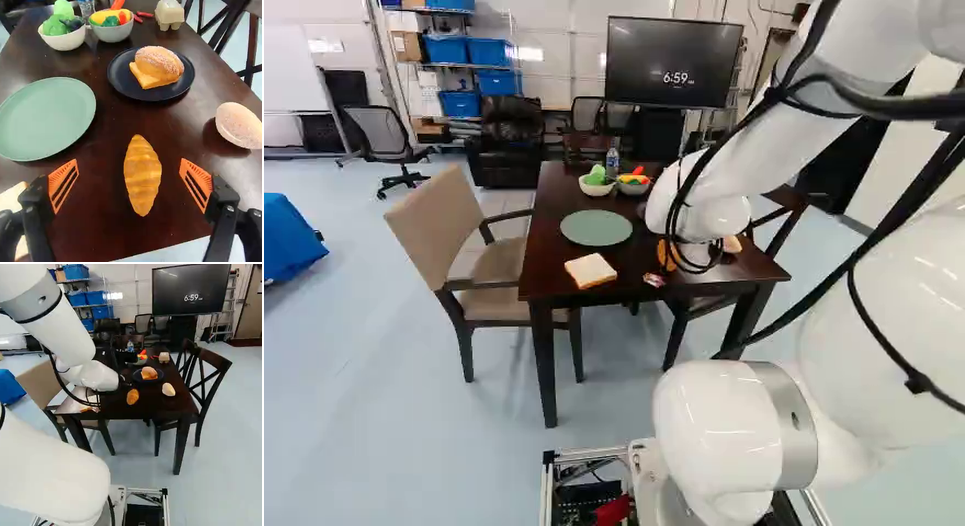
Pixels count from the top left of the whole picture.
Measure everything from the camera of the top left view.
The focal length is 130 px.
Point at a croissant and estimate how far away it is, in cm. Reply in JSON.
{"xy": [143, 174], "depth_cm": 20.8}
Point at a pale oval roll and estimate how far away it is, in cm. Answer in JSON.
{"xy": [244, 126], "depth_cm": 23.8}
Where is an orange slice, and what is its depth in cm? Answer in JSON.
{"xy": [147, 81], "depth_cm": 34.7}
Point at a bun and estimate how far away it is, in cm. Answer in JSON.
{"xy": [160, 61], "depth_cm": 30.4}
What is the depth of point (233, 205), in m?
0.104
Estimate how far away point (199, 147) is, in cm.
27.1
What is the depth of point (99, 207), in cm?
22.6
